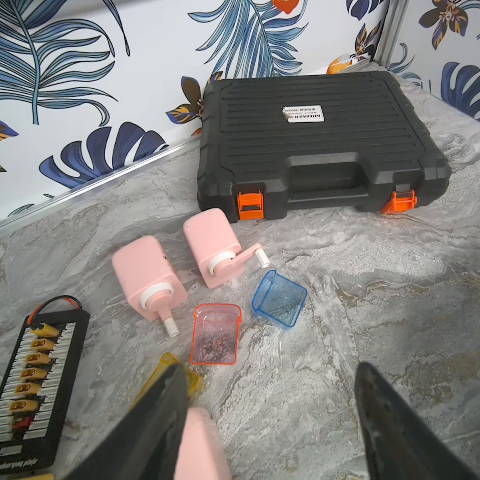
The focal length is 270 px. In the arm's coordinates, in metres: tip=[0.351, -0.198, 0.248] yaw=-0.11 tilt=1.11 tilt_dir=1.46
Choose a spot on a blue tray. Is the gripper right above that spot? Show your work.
Blue tray: pixel (280, 297)
Going straight down, the gripper lands at: (271, 421)
Gap right in the image ≈ 0.011 m
Gap up in the image ≈ 0.128 m
Image right, in the arm's axes = (cos(yaw), sin(yaw)) = (cos(-0.11), sin(-0.11)) = (0.994, -0.110)
Image up, in the arm's axes = (-sin(yaw), cos(yaw)) = (0.110, 0.994)
Move = gap right × image right + gap up × image up = 0.011 × (0.994, -0.110) + 0.128 × (0.110, 0.994) = (0.025, 0.126) m
Goal = tip + move = (0.351, -0.198) + (0.025, 0.126) = (0.376, -0.072) m
Length of the move = √(0.025² + 0.126²) = 0.128 m
Lined up (within 0.02 m)? 0.128 ≥ 0.02, so no
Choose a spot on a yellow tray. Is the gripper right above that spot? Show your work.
Yellow tray: pixel (194, 385)
Going straight down, the gripper lands at: (271, 421)
Gap right in the image ≈ -0.086 m
Gap up in the image ≈ 0.031 m
Image right, in the arm's axes = (cos(yaw), sin(yaw)) = (cos(-0.11), sin(-0.11)) = (0.994, -0.110)
Image up, in the arm's axes = (-sin(yaw), cos(yaw)) = (0.110, 0.994)
Move = gap right × image right + gap up × image up = -0.086 × (0.994, -0.110) + 0.031 × (0.110, 0.994) = (-0.082, 0.040) m
Goal = tip + move = (0.351, -0.198) + (-0.082, 0.040) = (0.269, -0.158) m
Length of the move = √((-0.082)² + 0.040²) = 0.091 m
Lined up (within 0.02 m)? 0.091 ≥ 0.02, so no
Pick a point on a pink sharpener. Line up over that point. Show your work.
Pink sharpener: pixel (203, 445)
Going straight down, the gripper lands at: (271, 421)
Gap right in the image ≈ -0.054 m
Gap up in the image ≈ -0.018 m
Image right, in the arm's axes = (cos(yaw), sin(yaw)) = (cos(-0.11), sin(-0.11)) = (0.994, -0.110)
Image up, in the arm's axes = (-sin(yaw), cos(yaw)) = (0.110, 0.994)
Move = gap right × image right + gap up × image up = -0.054 × (0.994, -0.110) + (-0.018) × (0.110, 0.994) = (-0.056, -0.012) m
Goal = tip + move = (0.351, -0.198) + (-0.056, -0.012) = (0.295, -0.210) m
Length of the move = √((-0.056)² + (-0.012)²) = 0.057 m
Lined up already (within 0.02 m)? 0.057 ≥ 0.02, so no
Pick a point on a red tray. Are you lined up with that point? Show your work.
Red tray: pixel (216, 335)
Going straight down, the gripper lands at: (271, 421)
Gap right in the image ≈ -0.068 m
Gap up in the image ≈ 0.082 m
Image right, in the arm's axes = (cos(yaw), sin(yaw)) = (cos(-0.11), sin(-0.11)) = (0.994, -0.110)
Image up, in the arm's axes = (-sin(yaw), cos(yaw)) = (0.110, 0.994)
Move = gap right × image right + gap up × image up = -0.068 × (0.994, -0.110) + 0.082 × (0.110, 0.994) = (-0.059, 0.089) m
Goal = tip + move = (0.351, -0.198) + (-0.059, 0.089) = (0.292, -0.109) m
Length of the move = √((-0.059)² + 0.089²) = 0.107 m
Lined up (within 0.02 m)? 0.107 ≥ 0.02, so no
